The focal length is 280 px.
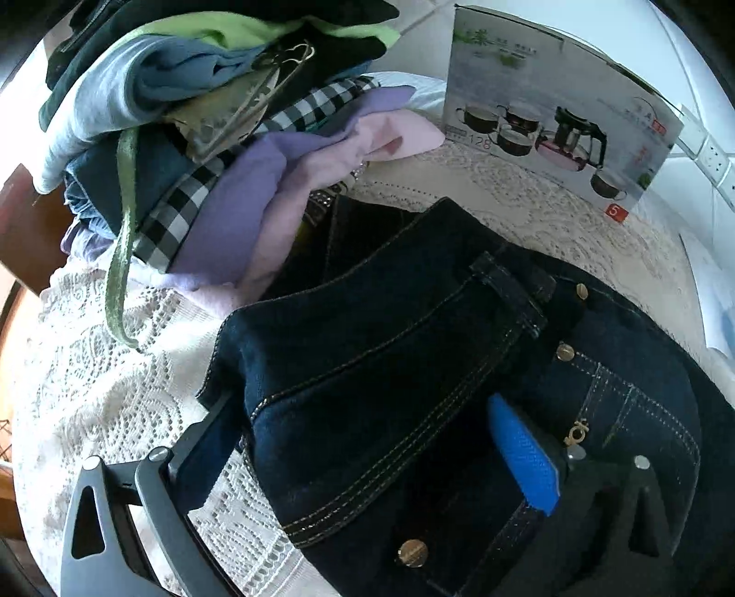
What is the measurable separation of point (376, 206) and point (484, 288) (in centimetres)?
8.1

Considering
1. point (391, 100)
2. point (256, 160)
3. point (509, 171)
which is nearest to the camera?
point (256, 160)

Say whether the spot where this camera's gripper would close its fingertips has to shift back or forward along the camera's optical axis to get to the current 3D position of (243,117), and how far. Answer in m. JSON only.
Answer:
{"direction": "back", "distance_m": 0.028}

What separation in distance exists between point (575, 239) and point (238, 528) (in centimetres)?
28.5

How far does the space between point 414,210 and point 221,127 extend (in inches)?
5.10

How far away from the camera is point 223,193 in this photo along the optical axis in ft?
0.392

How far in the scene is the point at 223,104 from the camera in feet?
0.289

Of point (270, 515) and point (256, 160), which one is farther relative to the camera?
point (256, 160)

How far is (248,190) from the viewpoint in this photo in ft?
0.406

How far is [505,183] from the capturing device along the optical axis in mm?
193

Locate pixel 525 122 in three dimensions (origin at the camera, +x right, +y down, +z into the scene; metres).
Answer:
(0.135, -0.157, 0.170)

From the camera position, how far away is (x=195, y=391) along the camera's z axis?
0.426 ft

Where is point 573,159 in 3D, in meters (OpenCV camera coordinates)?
(0.179, -0.129, 0.168)

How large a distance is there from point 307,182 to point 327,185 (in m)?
0.017

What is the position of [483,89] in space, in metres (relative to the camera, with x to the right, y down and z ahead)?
(0.099, -0.184, 0.167)

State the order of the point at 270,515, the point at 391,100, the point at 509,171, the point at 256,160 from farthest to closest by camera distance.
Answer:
the point at 509,171, the point at 391,100, the point at 256,160, the point at 270,515

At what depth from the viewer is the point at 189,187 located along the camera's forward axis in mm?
111

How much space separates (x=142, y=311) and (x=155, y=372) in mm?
51

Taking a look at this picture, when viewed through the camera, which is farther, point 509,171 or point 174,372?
point 509,171

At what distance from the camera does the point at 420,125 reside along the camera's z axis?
0.189 m

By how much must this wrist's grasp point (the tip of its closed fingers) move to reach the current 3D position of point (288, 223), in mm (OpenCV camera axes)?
(-40, -80, 8)

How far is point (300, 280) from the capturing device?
0.477ft

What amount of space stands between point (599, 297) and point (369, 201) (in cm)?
16.6

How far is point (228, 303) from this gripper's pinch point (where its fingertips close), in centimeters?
8.1

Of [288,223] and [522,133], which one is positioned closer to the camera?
[288,223]

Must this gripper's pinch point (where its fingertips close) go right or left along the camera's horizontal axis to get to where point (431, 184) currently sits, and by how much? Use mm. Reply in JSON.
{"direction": "right", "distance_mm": 49}

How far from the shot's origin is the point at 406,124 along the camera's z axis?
176 mm
